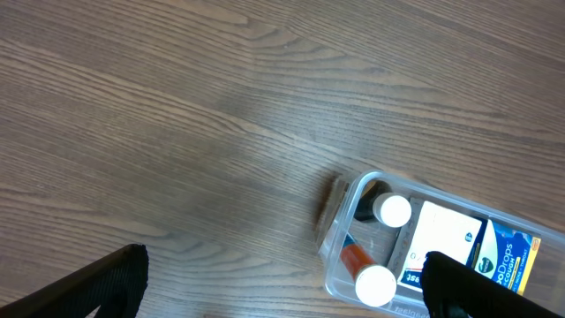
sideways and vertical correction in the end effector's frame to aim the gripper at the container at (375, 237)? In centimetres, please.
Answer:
right 12.2, down 18.7
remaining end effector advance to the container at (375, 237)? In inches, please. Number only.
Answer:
8.9
